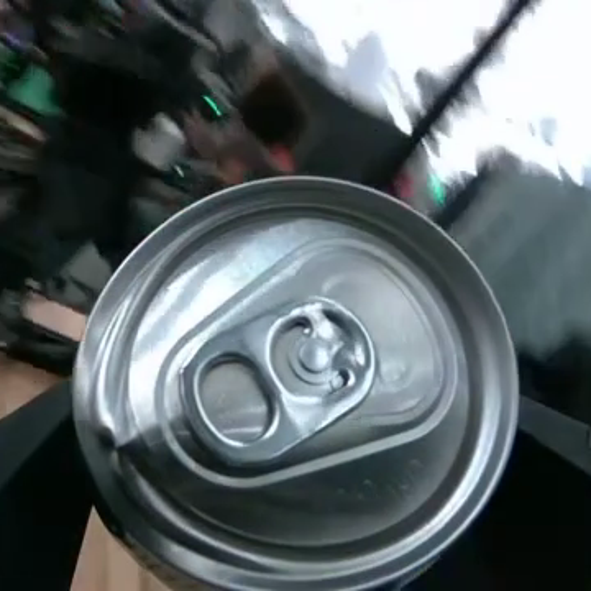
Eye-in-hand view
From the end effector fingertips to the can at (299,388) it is 1.3 in.
